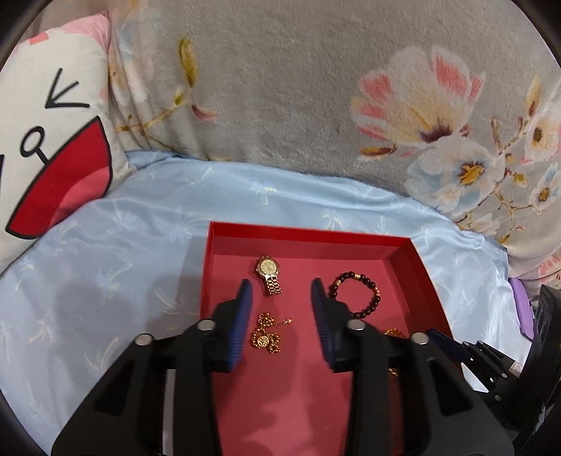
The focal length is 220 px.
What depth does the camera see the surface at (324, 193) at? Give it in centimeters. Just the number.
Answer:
30.4
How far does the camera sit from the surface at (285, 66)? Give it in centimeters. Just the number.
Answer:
20.3
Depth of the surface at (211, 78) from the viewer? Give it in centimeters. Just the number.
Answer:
21.6
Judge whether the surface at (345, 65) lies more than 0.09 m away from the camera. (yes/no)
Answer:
yes
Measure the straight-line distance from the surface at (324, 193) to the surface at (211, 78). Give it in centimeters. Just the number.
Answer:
22.2
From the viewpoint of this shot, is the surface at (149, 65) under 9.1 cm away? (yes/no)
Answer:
no
